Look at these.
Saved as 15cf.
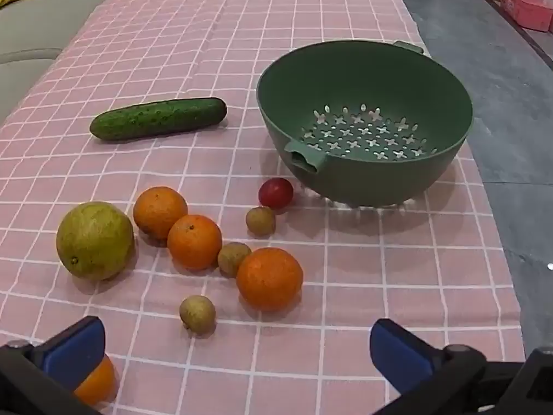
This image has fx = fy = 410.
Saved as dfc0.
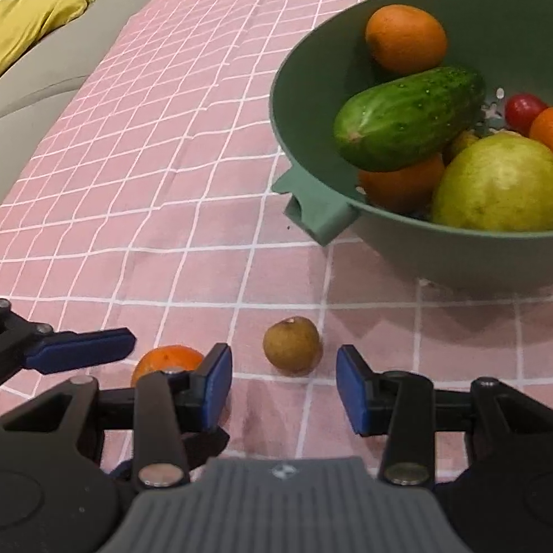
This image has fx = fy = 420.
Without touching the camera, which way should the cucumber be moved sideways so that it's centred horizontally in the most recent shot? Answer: Left
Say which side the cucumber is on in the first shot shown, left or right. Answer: Left
